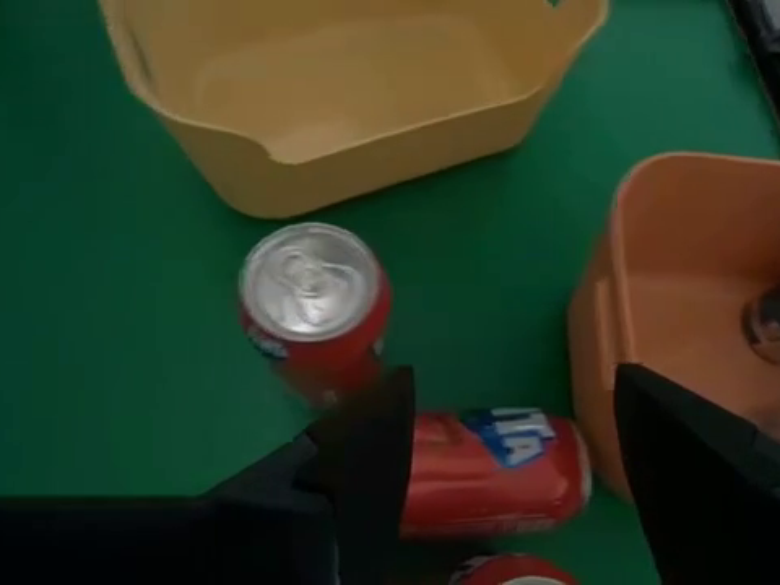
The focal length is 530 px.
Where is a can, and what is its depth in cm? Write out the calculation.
Location: (501, 480)
Opposite edges: (492, 410), (497, 533)
Size in pixels = √((497 - 492)² + (533 - 410)²) = 123 px
True size ≈ 6.1 cm
Depth = focal length × true size / size in pixels = 530 × 6.1 / 123 = 26.3 cm
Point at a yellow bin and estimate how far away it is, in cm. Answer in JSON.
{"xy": [324, 98], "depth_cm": 40.8}
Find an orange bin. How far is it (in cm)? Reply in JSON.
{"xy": [725, 221], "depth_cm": 32.8}
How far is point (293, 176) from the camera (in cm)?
30.8
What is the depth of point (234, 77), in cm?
40.3
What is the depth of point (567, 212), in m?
0.40
